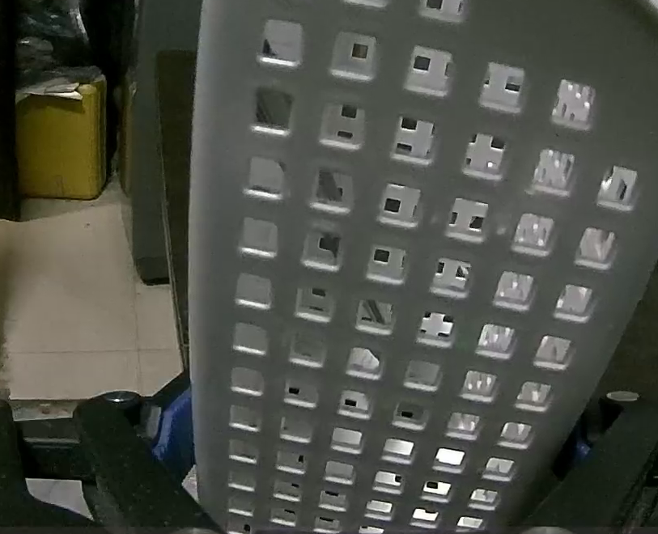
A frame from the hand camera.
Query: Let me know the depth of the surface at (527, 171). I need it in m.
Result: Roughly 0.082 meters
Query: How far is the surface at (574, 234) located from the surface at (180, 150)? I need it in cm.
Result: Roughly 33.8 centimeters
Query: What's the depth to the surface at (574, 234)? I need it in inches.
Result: Roughly 3.4 inches
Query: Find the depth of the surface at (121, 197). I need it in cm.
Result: Roughly 185.8 centimeters
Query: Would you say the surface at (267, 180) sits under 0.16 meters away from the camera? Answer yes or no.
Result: Yes
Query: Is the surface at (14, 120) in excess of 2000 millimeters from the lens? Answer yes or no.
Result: No
